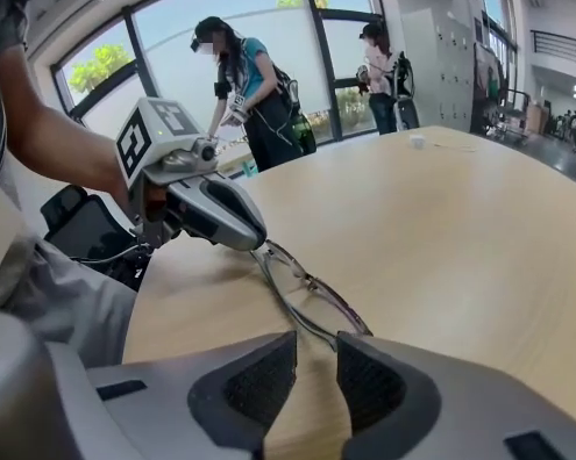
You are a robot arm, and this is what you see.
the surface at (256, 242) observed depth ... 6.8 in
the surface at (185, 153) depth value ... 6.8 in
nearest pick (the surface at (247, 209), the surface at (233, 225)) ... the surface at (233, 225)
